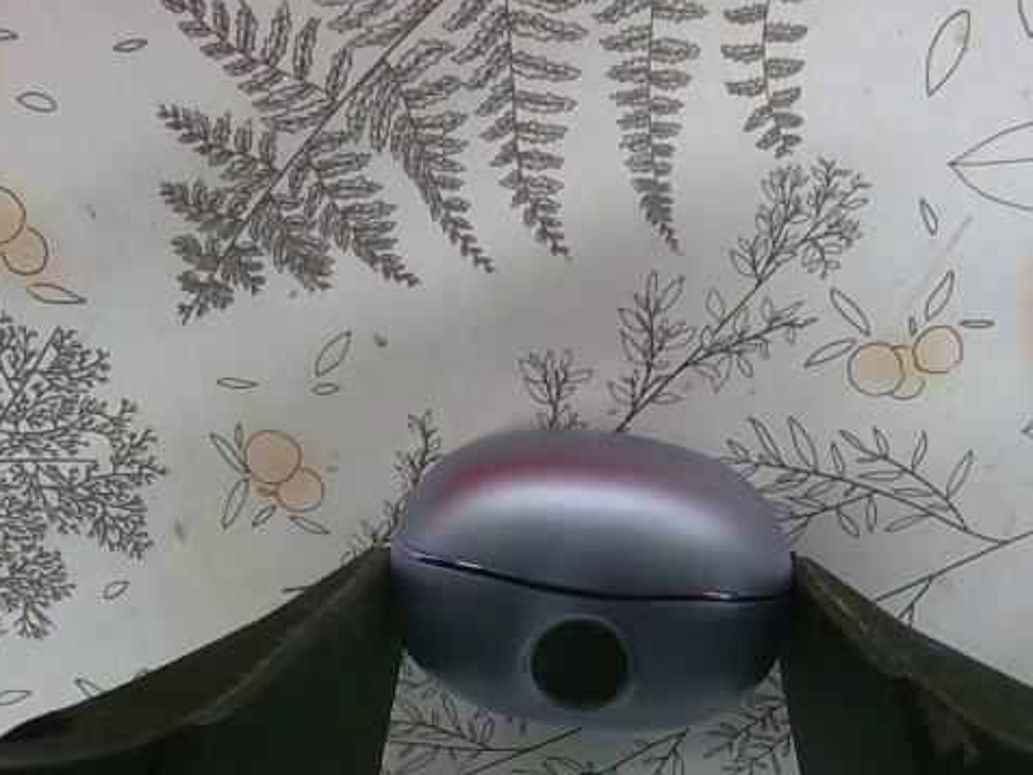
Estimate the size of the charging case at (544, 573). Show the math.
Physical size ~ 5.9 cm
Edge pixels: (394, 555), (784, 602)
Size in the image = sqrt((784 - 394)**2 + (602 - 555)**2) = 393 px
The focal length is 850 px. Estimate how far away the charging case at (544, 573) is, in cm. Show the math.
Distance from the camera = focal length * physical size / size in the image = 850 * 5.9 / 393 = 12.8 cm
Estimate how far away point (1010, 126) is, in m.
0.132
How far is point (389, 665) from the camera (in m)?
0.136
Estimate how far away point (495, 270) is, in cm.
14.0
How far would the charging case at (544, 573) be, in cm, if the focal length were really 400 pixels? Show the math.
Distance from the camera = focal length * physical size / size in the image = 400 * 5.9 / 393 = 6.0 cm
